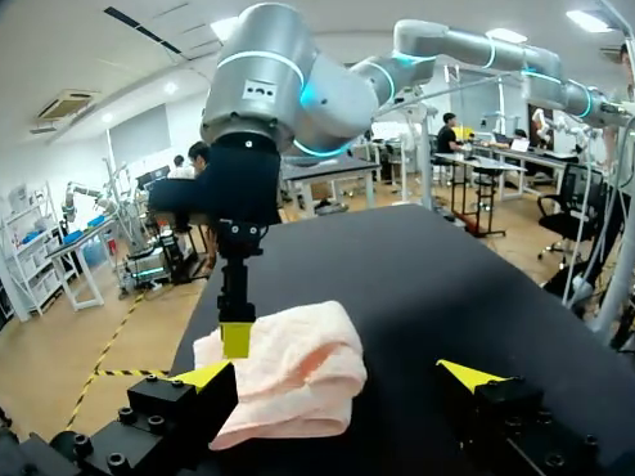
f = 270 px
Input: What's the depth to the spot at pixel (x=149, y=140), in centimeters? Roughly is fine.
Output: 402cm
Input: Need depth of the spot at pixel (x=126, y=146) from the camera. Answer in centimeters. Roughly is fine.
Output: 396cm
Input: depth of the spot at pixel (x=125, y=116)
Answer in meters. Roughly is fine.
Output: 3.56m
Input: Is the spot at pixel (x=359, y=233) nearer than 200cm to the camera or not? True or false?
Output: true
